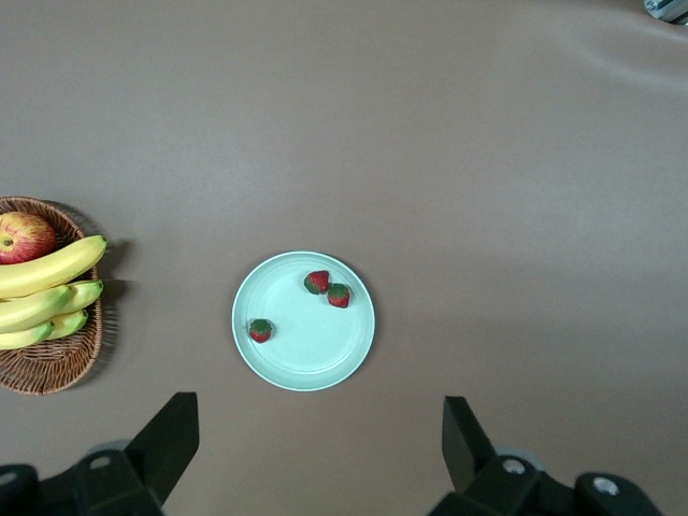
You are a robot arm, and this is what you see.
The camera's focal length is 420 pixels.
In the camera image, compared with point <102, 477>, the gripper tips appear higher.
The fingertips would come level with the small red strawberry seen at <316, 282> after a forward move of 40.8 centimetres.
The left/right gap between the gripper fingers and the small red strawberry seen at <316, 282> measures 3.2 centimetres to the left.
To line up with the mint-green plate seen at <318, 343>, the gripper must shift left.
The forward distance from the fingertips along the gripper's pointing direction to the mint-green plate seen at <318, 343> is 43.0 centimetres.
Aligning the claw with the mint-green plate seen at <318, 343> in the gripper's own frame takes 3.2 centimetres to the left and 9.2 centimetres down.
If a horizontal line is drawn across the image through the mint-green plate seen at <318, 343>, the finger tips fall below it.
